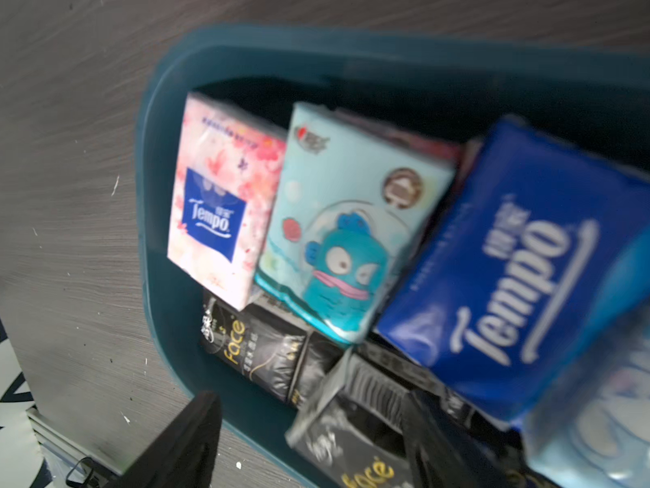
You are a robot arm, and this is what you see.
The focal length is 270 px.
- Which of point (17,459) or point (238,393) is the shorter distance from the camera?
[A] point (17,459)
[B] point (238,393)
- [B]
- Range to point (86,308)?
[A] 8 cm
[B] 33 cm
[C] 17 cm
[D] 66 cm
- [B]
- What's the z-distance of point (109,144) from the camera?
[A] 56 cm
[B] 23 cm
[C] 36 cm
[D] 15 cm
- [B]
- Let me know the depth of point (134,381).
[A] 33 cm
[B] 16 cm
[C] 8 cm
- [A]
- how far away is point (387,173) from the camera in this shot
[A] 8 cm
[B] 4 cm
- [A]
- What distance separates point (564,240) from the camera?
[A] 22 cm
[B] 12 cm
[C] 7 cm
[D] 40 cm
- [C]
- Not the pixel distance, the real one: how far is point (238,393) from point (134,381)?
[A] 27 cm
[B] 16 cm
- [A]
